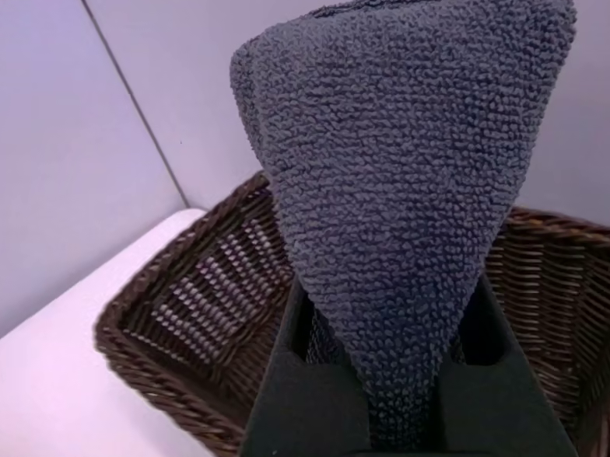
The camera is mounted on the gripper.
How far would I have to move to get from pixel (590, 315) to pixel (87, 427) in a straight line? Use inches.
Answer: 14.4
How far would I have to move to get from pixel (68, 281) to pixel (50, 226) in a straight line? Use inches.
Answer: 2.6
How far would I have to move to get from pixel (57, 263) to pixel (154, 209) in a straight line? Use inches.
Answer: 4.7
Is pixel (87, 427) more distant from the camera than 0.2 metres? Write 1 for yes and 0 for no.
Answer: 1
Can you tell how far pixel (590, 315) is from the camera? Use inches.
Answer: 10.6
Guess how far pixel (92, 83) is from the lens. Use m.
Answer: 0.527
